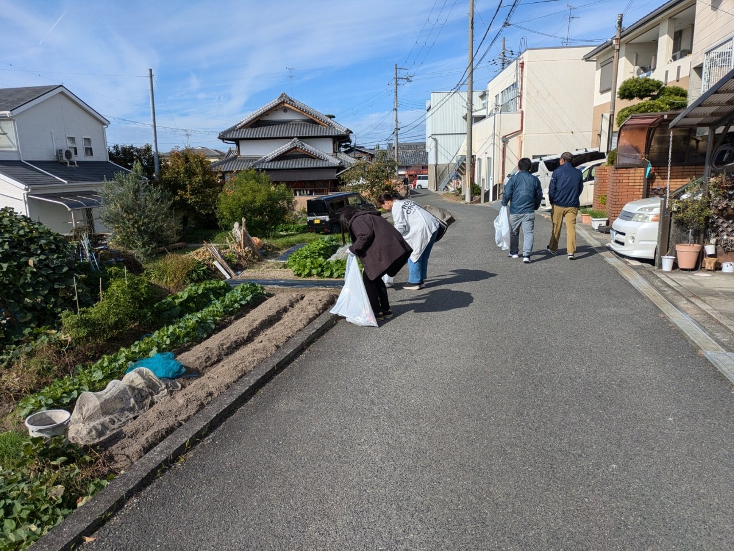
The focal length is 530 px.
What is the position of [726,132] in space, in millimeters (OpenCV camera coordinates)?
(6119, -2432, 9086)

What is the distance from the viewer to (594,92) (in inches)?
1046

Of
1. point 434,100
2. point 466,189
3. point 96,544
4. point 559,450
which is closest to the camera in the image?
point 96,544

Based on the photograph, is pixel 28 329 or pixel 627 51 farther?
pixel 627 51

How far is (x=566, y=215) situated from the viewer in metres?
10.1

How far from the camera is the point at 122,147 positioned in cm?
3181

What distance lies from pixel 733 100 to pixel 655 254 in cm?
271

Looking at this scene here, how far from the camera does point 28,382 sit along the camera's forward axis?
19.1ft

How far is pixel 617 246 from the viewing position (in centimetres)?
1020

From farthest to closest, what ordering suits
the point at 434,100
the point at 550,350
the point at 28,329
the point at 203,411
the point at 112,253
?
1. the point at 434,100
2. the point at 112,253
3. the point at 28,329
4. the point at 550,350
5. the point at 203,411

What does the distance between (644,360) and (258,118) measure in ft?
121

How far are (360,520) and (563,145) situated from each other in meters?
29.4

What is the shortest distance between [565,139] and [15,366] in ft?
93.7

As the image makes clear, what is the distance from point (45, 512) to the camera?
3.28 metres

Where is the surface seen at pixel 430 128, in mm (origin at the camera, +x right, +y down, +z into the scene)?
(6862, -15815, 57250)

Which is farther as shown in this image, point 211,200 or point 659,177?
point 211,200

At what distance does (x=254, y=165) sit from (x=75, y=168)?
479 inches

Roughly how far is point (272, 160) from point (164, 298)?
2750 centimetres

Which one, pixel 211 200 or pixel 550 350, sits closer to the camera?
pixel 550 350

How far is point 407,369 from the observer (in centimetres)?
532

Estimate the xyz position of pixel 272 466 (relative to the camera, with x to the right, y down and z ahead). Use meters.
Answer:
(-0.64, 1.30, 3.63)

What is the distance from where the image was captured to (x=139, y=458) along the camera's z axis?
12.2ft

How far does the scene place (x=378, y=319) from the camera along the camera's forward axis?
694cm
